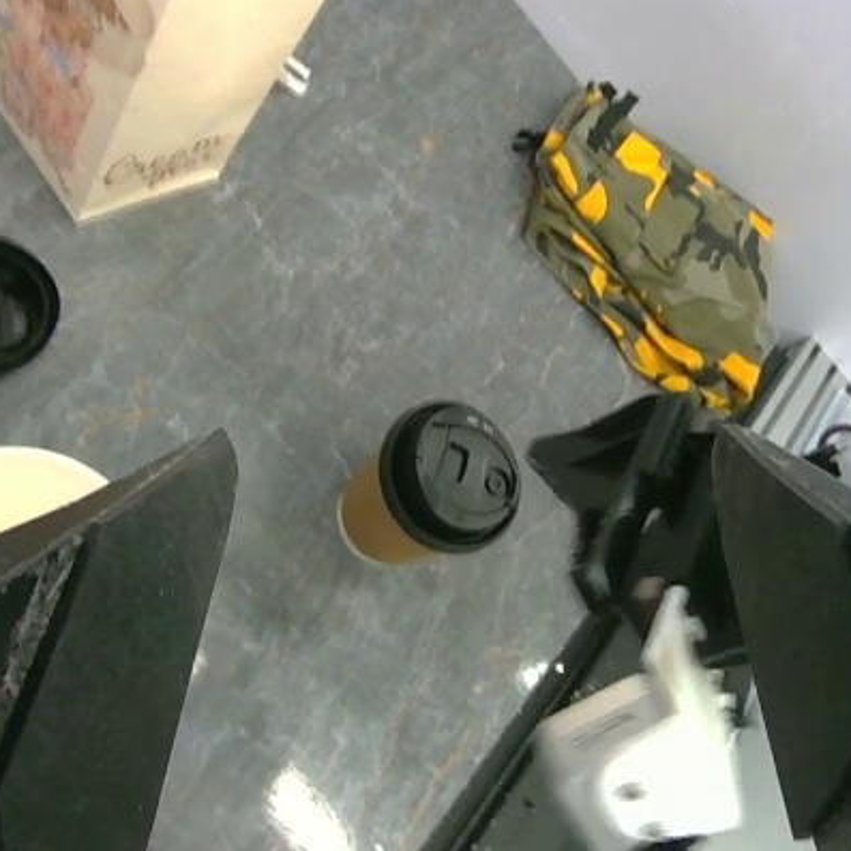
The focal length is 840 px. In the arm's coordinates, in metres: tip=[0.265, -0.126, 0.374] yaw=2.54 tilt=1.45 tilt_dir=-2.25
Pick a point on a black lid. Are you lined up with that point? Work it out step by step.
Black lid: pixel (451, 468)
Where the gripper would land if lowered straight down: (99, 710)
Offset right in the image ≈ 0.143 m
Offset up in the image ≈ 0.124 m
Image right, in the arm's axes = (cos(yaw), sin(yaw)) = (cos(2.54), sin(2.54)) = (-0.824, 0.566)
Image up, in the arm's axes = (-sin(yaw), cos(yaw)) = (-0.566, -0.824)
Move = offset right * image right + offset up * image up = 0.143 * (-0.824, 0.566) + 0.124 * (-0.566, -0.824) = (-0.188, -0.021) m
Target = tip + move = (0.265, -0.126) + (-0.188, -0.021) = (0.077, -0.147) m
Distance to move = sqrt((-0.188)^2 + (-0.021)^2) = 0.189 m
Lined up (within 0.02 m)? 0.189 >= 0.02, so no
